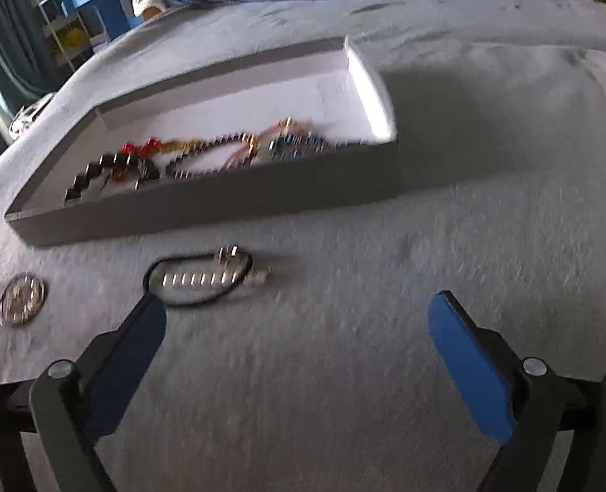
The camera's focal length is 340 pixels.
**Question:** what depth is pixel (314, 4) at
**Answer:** ~60.4 centimetres

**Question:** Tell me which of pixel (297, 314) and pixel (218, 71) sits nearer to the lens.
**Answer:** pixel (297, 314)

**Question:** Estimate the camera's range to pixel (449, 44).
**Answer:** ~32.9 centimetres

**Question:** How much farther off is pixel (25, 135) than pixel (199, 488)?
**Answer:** ~31.9 centimetres

